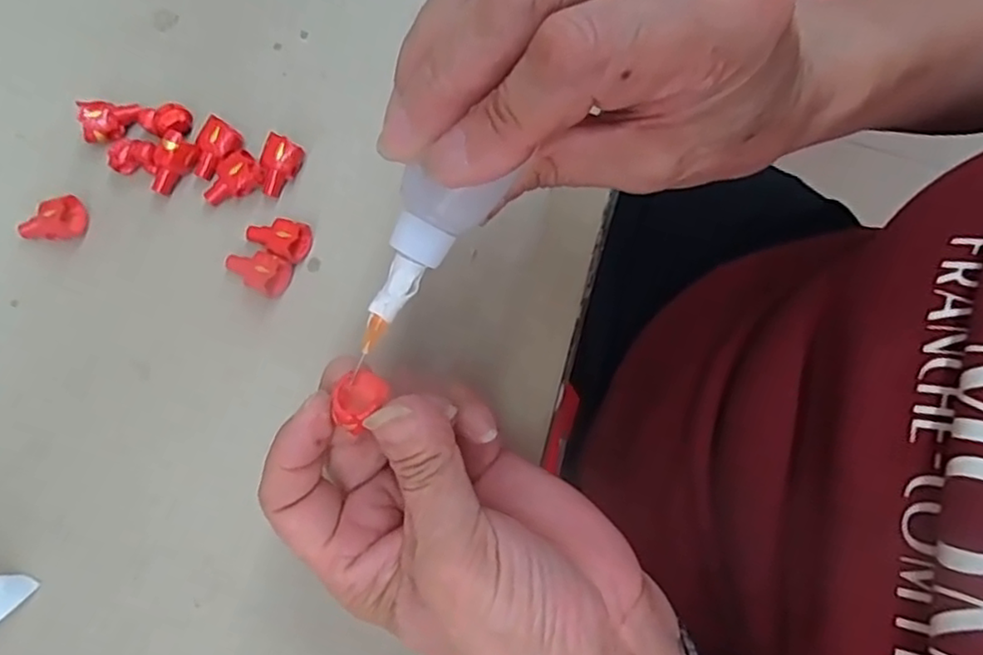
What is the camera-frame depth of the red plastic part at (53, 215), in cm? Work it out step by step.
Opposite edges: (16, 229), (88, 212)
Real span parallel to the image plane ≈ 3.0 cm
Span in the image = √((88 - 16)² + (229 - 212)²) = 74 px
Focal length ≈ 650 px
Depth = focal length × real span / span in the image = 650 × 3.0 / 74 = 26.4 cm
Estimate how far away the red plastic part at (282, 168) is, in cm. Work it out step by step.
Opposite edges: (289, 139), (266, 196)
Real span parallel to the image plane ≈ 2.6 cm
Span in the image = √((289 - 266)² + (196 - 139)²) = 61 px
Depth = focal length × real span / span in the image = 650 × 2.6 / 61 = 27.7 cm
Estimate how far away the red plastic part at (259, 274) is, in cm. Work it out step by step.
Opposite edges: (229, 255), (288, 286)
Real span parallel to the image plane ≈ 2.8 cm
Span in the image = √((288 - 229)² + (286 - 255)²) = 67 px
Depth = focal length × real span / span in the image = 650 × 2.8 / 67 = 27.2 cm
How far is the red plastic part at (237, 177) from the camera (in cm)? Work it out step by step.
Opposite edges: (204, 195), (261, 167)
Real span parallel to the image plane ≈ 2.7 cm
Span in the image = √((261 - 204)² + (195 - 167)²) = 64 px
Depth = focal length × real span / span in the image = 650 × 2.7 / 64 = 27.4 cm
